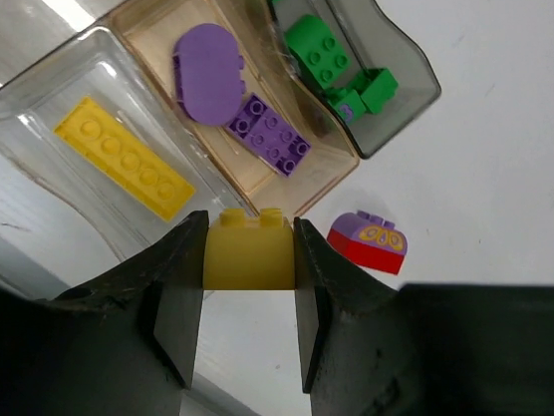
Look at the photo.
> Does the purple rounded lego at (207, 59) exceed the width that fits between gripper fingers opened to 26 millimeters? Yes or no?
Yes.
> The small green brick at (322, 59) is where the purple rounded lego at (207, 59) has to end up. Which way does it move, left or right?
Right.
